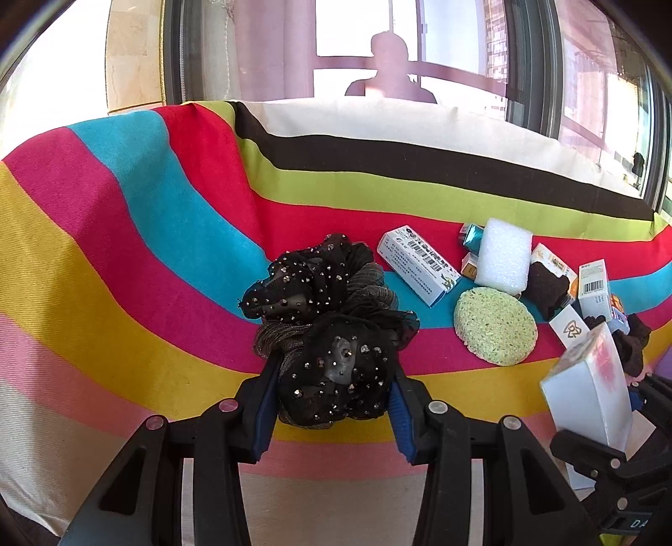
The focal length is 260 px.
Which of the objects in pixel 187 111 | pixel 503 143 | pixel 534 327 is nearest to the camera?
pixel 187 111

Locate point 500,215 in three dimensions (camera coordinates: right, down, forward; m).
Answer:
(0.200, -0.088, 0.251)

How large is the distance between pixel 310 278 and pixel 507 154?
0.937 ft

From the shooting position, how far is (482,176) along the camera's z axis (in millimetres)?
239

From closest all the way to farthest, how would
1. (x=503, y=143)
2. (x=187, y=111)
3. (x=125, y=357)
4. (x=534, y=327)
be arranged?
(x=125, y=357)
(x=187, y=111)
(x=534, y=327)
(x=503, y=143)

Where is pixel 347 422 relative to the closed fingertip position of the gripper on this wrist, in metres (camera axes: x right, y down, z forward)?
(0.009, 0.043, 0.006)

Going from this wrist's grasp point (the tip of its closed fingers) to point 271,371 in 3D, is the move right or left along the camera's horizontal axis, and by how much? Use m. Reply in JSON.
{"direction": "left", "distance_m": 0.023}

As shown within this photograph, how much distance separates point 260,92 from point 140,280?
0.40m

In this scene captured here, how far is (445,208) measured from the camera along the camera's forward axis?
255 millimetres

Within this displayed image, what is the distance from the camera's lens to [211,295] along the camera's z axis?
170mm

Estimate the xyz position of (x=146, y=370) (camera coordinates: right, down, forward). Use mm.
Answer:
(-110, 48, 119)

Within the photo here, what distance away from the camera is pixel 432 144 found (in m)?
0.24

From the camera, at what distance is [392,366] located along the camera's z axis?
9.4cm

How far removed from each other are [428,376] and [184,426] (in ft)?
0.48

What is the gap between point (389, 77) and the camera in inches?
12.29

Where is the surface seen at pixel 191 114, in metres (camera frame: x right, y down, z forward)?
(-0.105, -0.131, 0.140)

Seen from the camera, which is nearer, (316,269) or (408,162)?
(316,269)

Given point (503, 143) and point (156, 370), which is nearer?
point (156, 370)

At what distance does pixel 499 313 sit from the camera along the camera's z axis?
18.0cm

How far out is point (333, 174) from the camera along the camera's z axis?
249 mm

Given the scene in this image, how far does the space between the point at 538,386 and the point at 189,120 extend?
0.33 meters

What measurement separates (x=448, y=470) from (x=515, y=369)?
6.20 inches

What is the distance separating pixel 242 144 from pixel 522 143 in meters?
0.31

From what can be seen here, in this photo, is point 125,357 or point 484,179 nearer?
point 125,357

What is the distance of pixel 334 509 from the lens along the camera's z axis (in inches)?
3.80

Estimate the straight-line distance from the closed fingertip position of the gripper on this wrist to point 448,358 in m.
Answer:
0.09

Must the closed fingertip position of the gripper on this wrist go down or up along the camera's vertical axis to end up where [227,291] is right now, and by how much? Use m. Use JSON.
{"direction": "up", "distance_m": 0.034}
